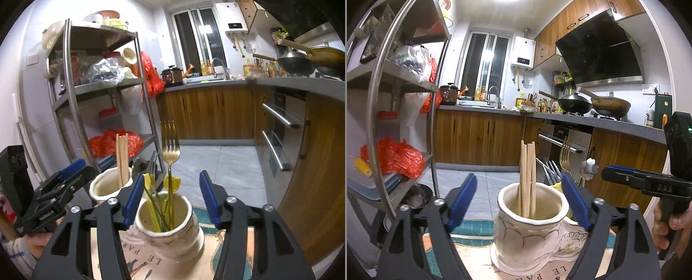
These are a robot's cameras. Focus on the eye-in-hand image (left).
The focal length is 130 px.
> Range to the mat at 219,248? A rough figure will do.
174mm
> Pick the farther one: the steel shelf rack at 96,86 or the spot at 197,166.
the spot at 197,166
> Depth check: which is nearer the camera, the spot at 243,130 or the chopsticks at 122,159?
the chopsticks at 122,159
> What's the length of the vector from the oven at 277,137 to the chopsticks at 122,159? A rough figure will do.
800mm
> More than 140mm between the camera and the spot at 168,204?
yes
> Relative to the camera, is the spot at 74,59 farther off than the oven at 277,137?
no
